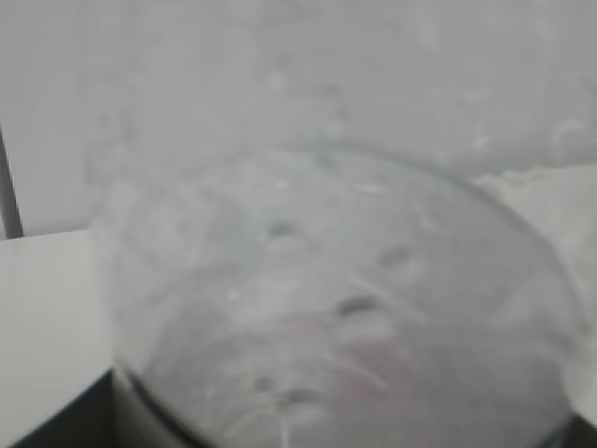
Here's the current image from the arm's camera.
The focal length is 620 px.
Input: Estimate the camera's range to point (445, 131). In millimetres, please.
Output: 368 millimeters.
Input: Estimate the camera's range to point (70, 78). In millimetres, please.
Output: 294 millimeters.
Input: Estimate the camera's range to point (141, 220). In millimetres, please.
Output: 307 millimeters.
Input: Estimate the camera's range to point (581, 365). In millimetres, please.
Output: 261 millimeters.
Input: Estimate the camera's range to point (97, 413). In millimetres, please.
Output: 87 millimeters.
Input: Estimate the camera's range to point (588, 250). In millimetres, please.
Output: 332 millimeters.
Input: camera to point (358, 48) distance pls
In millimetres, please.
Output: 330 millimeters.
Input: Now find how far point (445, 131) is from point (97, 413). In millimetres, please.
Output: 315 millimeters.
